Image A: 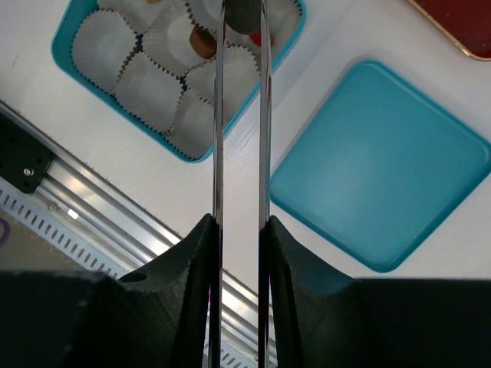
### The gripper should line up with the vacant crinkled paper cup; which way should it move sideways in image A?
left

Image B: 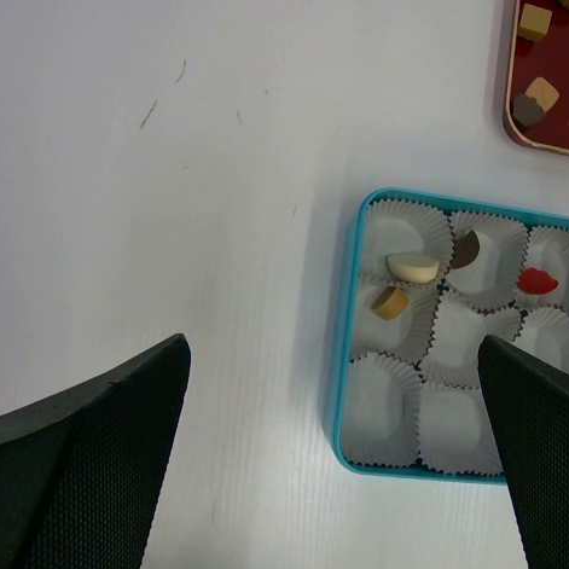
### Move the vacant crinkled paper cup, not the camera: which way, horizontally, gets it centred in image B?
left

